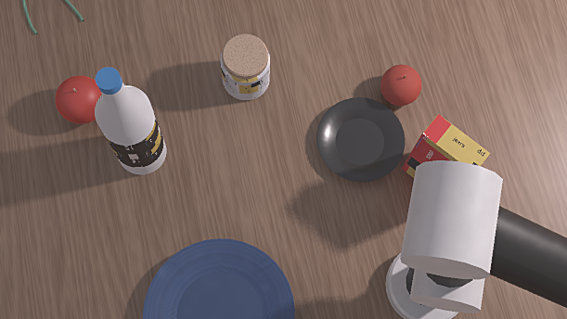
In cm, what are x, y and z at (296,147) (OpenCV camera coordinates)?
(2.1, -1.9, 129.2)

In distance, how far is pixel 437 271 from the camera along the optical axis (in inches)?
33.53

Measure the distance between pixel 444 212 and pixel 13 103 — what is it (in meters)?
0.79

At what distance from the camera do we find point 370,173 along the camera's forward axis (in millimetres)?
1269

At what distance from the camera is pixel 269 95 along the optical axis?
131.6 centimetres

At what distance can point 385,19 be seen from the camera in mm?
1363

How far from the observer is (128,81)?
1.32m

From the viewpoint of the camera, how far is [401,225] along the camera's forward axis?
1259mm

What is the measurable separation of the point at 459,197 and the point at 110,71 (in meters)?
0.46

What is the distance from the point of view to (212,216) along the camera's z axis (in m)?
1.25

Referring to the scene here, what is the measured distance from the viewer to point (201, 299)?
3.984 feet

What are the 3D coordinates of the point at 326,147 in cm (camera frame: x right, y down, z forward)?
(6.8, -1.9, 128.0)

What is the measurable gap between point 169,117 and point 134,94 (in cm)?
22.9
